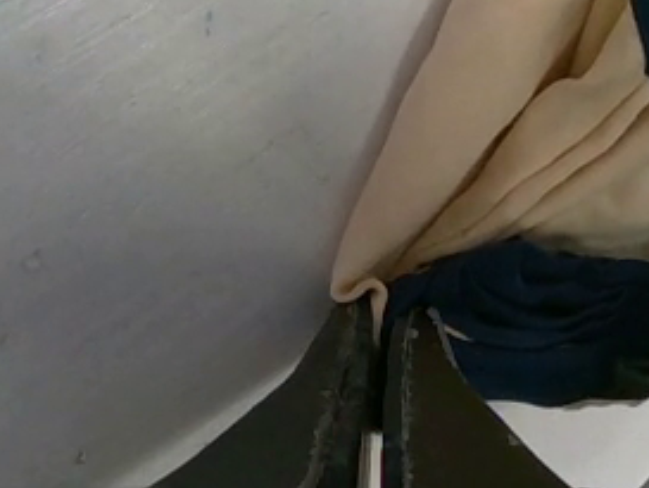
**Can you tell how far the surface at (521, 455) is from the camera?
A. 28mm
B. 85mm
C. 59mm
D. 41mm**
B

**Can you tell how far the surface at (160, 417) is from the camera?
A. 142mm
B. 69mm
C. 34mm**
A

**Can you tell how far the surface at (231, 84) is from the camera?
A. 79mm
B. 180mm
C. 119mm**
C

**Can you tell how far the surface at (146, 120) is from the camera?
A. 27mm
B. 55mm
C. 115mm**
C

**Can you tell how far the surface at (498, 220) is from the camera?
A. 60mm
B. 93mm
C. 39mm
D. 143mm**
D

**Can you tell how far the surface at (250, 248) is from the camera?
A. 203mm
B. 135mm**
B

